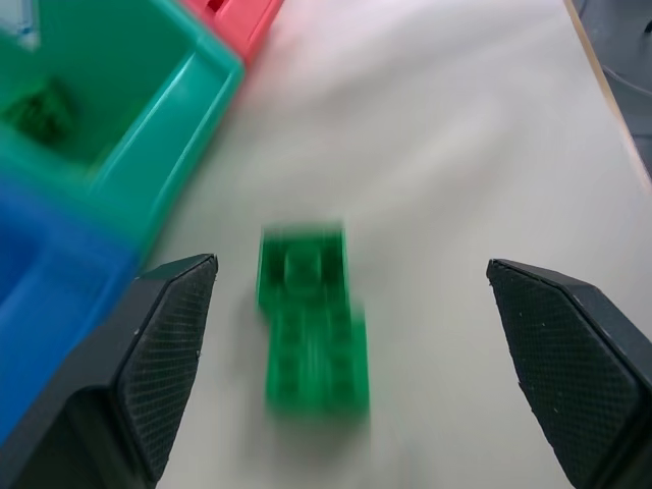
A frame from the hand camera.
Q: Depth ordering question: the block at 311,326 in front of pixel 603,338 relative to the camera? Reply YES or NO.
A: NO
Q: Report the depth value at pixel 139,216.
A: Around 15.9 cm
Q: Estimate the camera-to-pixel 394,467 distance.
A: Around 12.4 cm
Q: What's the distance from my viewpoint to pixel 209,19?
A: Around 21.6 cm
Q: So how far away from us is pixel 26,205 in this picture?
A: Around 13.5 cm
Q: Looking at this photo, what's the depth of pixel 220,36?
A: Around 21.8 cm
